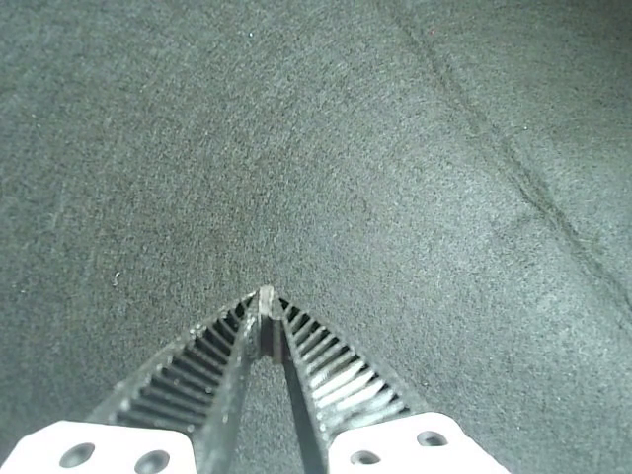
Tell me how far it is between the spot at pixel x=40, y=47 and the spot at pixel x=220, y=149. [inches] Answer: About 3 in.
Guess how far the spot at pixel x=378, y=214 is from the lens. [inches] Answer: About 7 in.
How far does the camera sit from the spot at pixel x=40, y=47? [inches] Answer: About 7 in.
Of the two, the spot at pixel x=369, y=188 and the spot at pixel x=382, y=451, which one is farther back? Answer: The spot at pixel x=369, y=188.
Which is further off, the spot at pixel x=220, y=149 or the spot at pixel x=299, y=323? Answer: The spot at pixel x=220, y=149.
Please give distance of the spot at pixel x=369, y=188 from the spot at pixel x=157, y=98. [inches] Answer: About 4 in.
